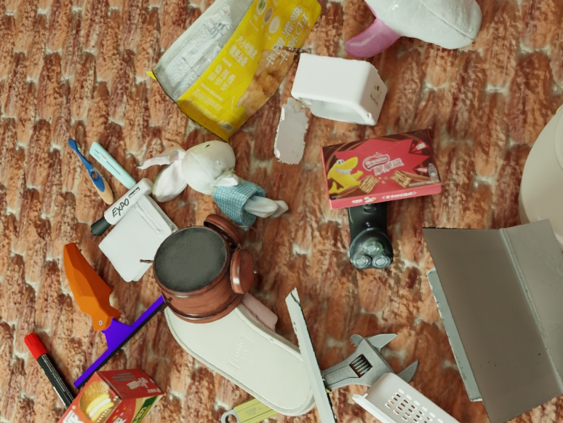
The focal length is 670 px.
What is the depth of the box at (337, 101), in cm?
84.8
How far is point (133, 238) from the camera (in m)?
0.970
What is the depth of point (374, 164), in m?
0.814
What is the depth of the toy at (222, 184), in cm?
91.1
